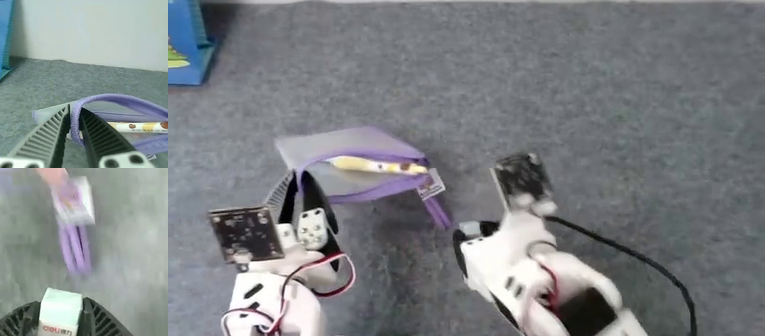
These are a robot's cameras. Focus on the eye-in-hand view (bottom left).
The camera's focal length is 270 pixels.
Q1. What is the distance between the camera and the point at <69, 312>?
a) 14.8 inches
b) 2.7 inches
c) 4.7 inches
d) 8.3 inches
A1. c) 4.7 inches

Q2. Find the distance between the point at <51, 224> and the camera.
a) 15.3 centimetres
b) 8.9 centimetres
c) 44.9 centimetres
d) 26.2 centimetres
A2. d) 26.2 centimetres

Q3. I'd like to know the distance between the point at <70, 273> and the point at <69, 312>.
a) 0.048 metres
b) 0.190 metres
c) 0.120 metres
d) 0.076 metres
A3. c) 0.120 metres

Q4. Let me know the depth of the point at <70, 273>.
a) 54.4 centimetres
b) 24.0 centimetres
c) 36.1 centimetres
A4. b) 24.0 centimetres

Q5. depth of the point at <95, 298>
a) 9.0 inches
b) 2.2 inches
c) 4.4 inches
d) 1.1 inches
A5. a) 9.0 inches

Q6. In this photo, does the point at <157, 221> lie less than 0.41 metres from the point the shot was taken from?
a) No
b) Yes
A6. b) Yes

